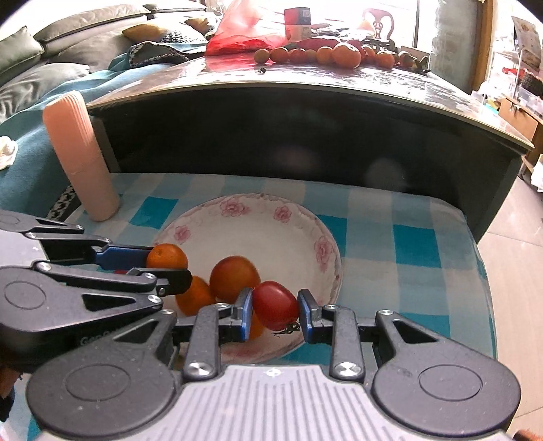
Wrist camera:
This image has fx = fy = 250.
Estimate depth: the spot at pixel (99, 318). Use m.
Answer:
approx. 0.073 m
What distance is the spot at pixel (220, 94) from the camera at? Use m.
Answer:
approx. 0.251 m
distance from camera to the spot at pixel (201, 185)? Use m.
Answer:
approx. 0.347 m
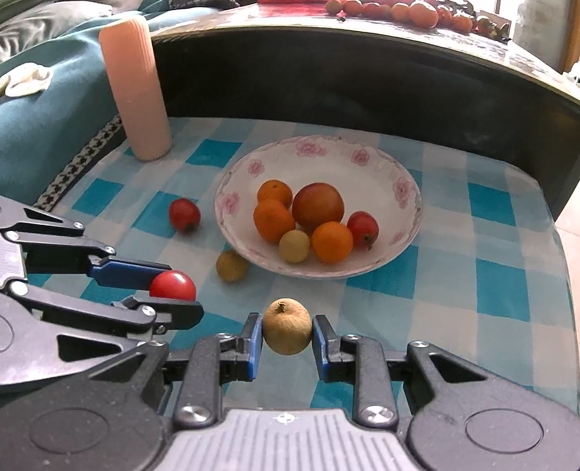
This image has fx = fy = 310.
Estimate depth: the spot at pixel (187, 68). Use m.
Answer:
approx. 0.380 m
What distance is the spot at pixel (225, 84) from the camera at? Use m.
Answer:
approx. 0.388 m
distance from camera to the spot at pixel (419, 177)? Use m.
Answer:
approx. 0.327 m
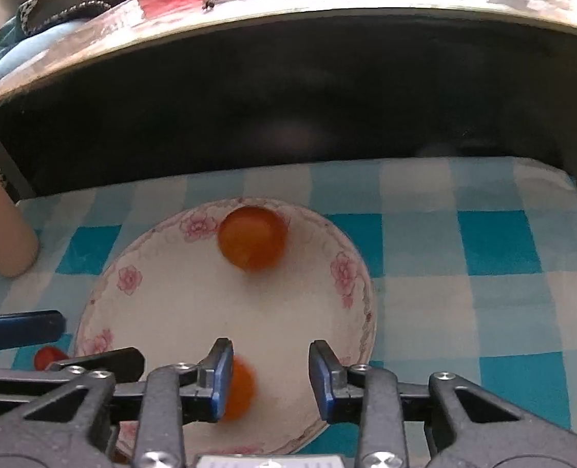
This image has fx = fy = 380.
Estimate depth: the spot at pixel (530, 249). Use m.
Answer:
approx. 0.229 m
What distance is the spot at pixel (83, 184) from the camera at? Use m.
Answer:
approx. 0.372 m
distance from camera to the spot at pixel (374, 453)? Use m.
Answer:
approx. 0.059 m
